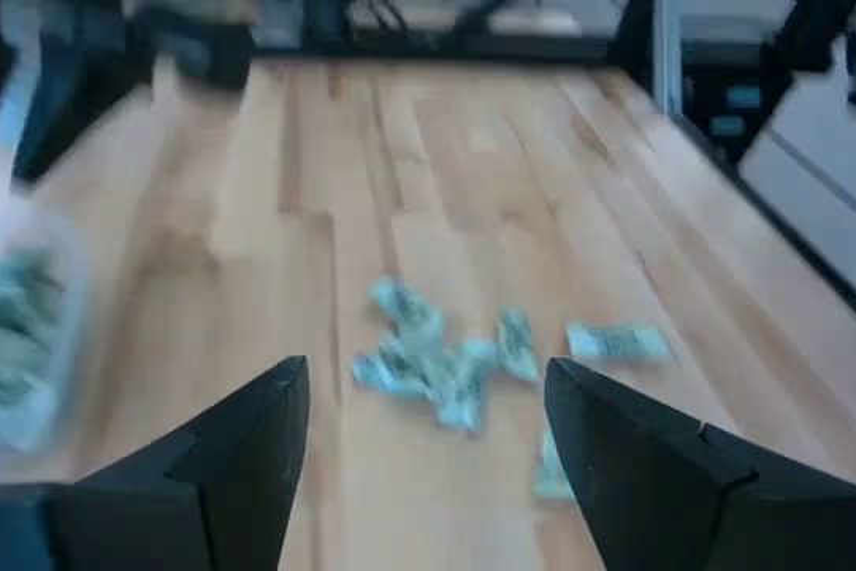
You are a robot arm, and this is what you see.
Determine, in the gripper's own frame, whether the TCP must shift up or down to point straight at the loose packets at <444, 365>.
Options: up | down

down

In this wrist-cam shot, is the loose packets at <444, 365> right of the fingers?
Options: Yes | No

Yes

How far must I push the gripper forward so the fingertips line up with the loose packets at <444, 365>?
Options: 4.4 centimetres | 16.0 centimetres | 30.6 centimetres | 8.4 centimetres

16.0 centimetres

